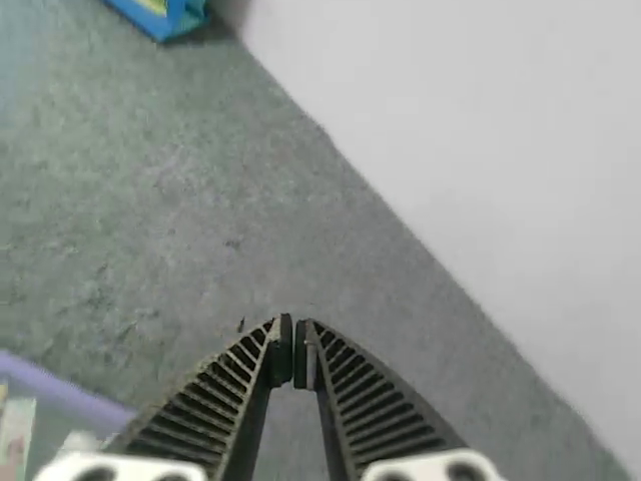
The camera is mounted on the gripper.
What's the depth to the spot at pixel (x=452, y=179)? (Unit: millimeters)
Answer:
418 mm
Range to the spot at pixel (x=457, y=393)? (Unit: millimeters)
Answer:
407 mm
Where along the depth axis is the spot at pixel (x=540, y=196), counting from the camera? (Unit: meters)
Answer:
0.383 m
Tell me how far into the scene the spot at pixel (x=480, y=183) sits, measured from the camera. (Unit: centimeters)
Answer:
40.5 cm
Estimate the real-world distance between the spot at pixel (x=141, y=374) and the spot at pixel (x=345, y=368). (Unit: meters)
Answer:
0.238 m
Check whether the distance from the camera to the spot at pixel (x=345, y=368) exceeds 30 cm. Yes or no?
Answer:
no
